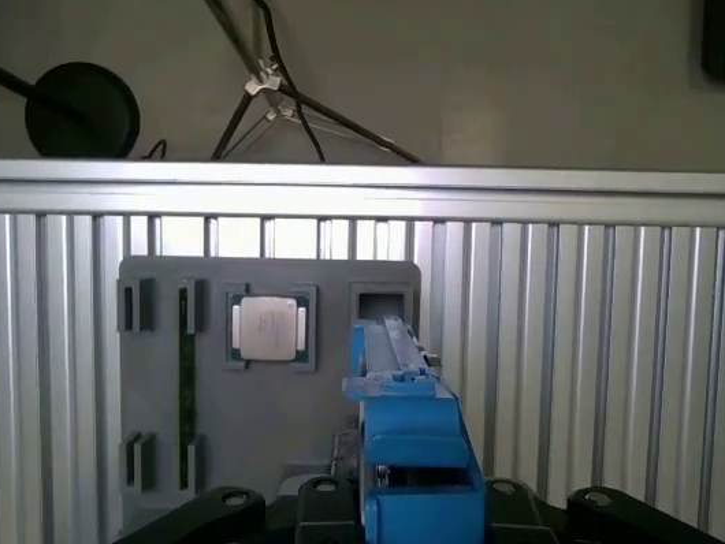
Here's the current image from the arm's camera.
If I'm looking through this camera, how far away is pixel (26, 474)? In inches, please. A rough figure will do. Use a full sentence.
The scene depth at pixel (26, 474) is 15 inches.

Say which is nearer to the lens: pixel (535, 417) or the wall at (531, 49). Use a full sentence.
Checking pixel (535, 417) against the wall at (531, 49), the one with less depth is pixel (535, 417).

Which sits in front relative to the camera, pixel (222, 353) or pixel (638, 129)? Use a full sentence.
Pixel (222, 353) and pixel (638, 129) differ in depth, and the closer of them is pixel (222, 353).

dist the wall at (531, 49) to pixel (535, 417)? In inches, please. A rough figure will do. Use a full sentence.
Pixel (535, 417) lies at a distance from the wall at (531, 49) of about 41 inches.

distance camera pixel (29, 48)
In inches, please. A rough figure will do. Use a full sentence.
Relative to the camera, pixel (29, 48) sits at a depth of 47 inches.

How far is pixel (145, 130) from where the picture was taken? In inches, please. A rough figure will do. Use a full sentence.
Pixel (145, 130) sits 47 inches from the camera.

